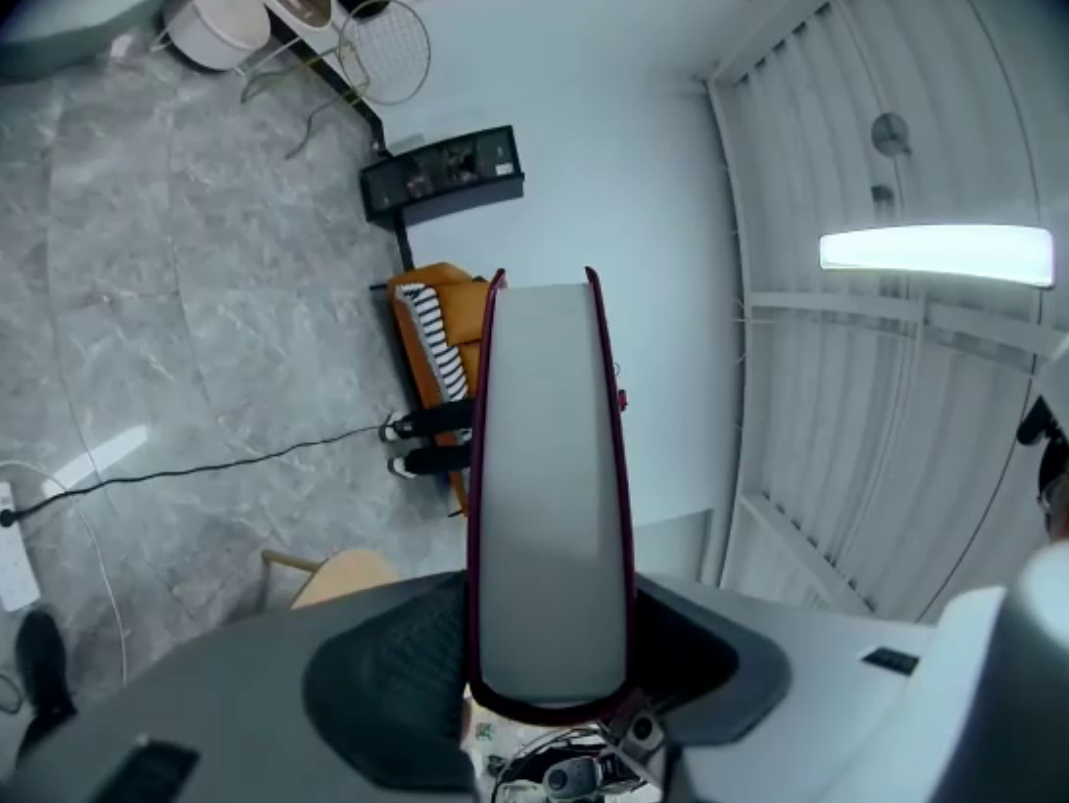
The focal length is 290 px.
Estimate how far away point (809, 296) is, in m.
1.476
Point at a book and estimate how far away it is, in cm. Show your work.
Pixel: (551, 508)
Endpoints: (468, 496), (627, 496)
Size in the image = 627 − 468 = 159 px
Real size ≈ 4.9 cm
Distance = focal length × real size ÷ size in the image = 290 × 4.9 ÷ 159 = 8.9 cm
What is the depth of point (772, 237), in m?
1.747
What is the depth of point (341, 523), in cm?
107.5
